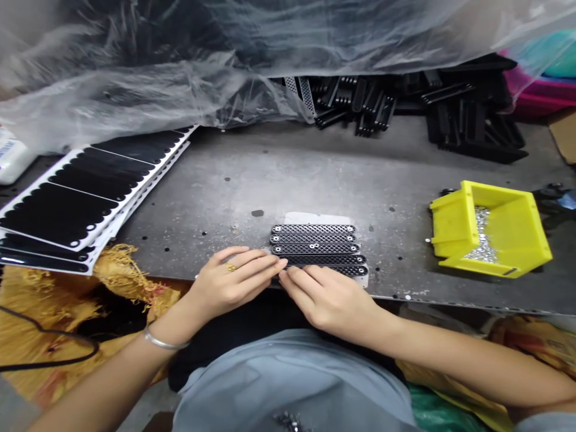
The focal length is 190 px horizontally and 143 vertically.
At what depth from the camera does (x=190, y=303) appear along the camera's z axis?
0.743 feet

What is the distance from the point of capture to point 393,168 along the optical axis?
0.421m

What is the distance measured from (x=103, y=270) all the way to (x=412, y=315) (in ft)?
2.342

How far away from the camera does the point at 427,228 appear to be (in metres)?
0.369

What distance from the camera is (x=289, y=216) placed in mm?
343

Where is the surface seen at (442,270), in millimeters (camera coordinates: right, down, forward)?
(264, 123, 339)

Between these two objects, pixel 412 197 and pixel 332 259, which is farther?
pixel 412 197

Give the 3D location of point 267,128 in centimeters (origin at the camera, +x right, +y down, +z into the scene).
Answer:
(-4.8, -26.0, 43.1)

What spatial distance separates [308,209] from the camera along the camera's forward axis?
0.355 metres

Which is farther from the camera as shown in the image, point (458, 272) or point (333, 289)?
point (458, 272)

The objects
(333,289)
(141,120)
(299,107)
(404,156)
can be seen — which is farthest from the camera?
(404,156)

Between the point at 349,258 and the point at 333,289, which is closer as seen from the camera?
the point at 333,289

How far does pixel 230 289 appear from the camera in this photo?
21.1 cm

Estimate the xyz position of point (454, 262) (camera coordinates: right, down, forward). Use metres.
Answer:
(0.255, 0.095, 0.303)

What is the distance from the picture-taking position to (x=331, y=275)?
0.220 metres

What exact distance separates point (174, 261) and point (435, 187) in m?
0.530

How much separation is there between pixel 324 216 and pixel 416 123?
0.416 meters

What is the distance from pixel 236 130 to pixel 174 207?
0.862 ft

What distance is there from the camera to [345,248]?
0.976 ft

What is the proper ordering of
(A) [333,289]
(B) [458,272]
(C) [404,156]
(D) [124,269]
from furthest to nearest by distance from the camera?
(C) [404,156], (B) [458,272], (D) [124,269], (A) [333,289]

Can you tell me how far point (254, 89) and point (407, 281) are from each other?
518mm

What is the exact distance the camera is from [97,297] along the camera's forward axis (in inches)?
17.07

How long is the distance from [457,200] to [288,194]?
0.284 m
